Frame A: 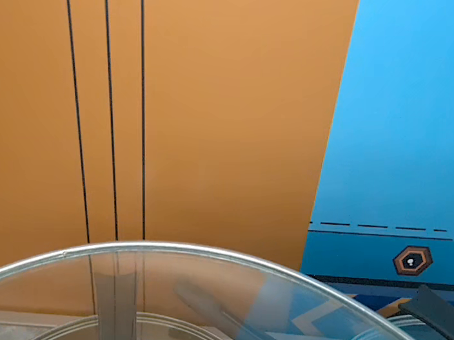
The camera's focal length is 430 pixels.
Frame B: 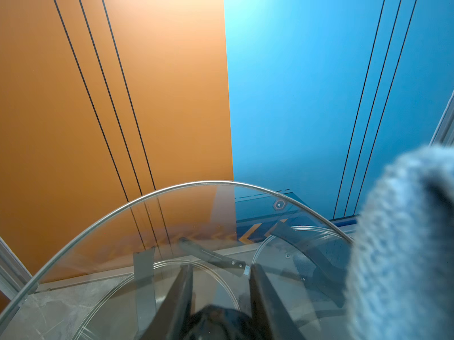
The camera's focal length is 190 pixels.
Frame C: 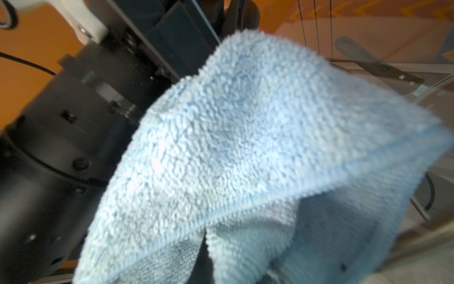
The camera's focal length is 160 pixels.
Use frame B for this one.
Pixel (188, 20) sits 33.9 cm from the camera.
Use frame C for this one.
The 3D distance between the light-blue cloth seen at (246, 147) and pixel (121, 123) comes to 5.6 cm.
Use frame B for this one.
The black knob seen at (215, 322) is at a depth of 5.8 cm.
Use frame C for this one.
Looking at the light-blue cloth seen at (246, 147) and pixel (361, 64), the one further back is pixel (361, 64).
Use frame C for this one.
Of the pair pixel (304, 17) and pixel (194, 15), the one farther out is pixel (304, 17).
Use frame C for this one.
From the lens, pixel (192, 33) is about 6.6 cm away.
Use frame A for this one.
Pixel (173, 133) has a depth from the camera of 48.5 cm.
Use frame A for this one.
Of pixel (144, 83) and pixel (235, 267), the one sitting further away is pixel (144, 83).
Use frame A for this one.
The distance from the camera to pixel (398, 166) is 52.0 cm.
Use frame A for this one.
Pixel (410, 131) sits 50.3 cm from the camera.
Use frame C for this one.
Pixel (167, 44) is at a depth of 6.0 cm.
